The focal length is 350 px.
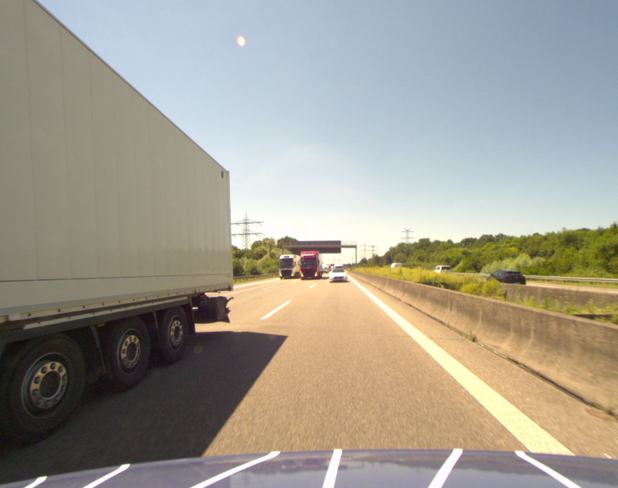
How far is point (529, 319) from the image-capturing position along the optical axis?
8.71 m

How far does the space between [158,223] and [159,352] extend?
1.97 meters

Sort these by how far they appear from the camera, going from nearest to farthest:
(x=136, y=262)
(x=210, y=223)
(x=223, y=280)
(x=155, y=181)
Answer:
(x=136, y=262), (x=155, y=181), (x=210, y=223), (x=223, y=280)

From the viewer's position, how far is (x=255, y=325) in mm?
10462

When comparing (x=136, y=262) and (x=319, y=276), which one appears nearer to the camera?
(x=136, y=262)

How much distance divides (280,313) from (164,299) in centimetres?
764

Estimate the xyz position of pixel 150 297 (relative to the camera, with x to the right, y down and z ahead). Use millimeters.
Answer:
(-2225, 774, 5164)

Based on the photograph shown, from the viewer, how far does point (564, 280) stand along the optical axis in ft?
115

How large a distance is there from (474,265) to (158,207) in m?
72.2

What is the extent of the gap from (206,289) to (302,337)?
2518mm

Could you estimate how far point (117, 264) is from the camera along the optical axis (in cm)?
455

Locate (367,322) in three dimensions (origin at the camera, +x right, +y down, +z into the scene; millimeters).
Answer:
(1734, 2339, 10228)

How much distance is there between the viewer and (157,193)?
5.65 metres

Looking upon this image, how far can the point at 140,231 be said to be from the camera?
5142 mm

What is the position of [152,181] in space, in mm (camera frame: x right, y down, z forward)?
(-2297, -910, 5578)

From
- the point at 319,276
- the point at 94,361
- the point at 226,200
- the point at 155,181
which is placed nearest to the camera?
the point at 94,361

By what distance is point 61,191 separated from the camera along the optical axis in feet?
12.4

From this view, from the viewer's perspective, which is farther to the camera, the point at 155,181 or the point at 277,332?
the point at 277,332

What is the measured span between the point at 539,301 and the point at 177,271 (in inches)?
402

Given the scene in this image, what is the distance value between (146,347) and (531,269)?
170ft

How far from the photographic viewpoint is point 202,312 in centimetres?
765

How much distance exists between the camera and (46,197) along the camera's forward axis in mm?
3589

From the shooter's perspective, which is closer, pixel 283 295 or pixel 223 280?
pixel 223 280
